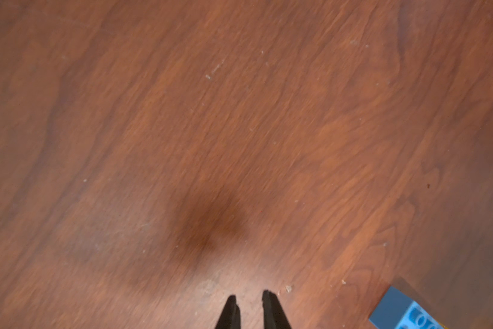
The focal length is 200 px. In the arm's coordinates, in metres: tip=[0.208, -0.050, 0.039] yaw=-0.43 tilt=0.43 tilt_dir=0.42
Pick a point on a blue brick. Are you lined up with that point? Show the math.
Blue brick: pixel (399, 317)
Where the gripper would land: (241, 265)
Gap right in the picture ≈ 0.111 m
Gap up in the picture ≈ -0.048 m
Picture right, in the arm's axes = (cos(yaw), sin(yaw)) = (cos(-0.43), sin(-0.43)) = (0.909, -0.417)
Picture up, in the arm's axes = (-sin(yaw), cos(yaw)) = (0.417, 0.909)
Move = gap right × picture right + gap up × picture up = 0.111 × (0.909, -0.417) + (-0.048) × (0.417, 0.909) = (0.081, -0.090) m
New position = tip + move = (0.208, -0.050) + (0.081, -0.090) = (0.289, -0.140) m
Length of the move = √(0.081² + (-0.090)²) = 0.121 m
Lined up (within 0.02 m)? 0.121 ≥ 0.02, so no
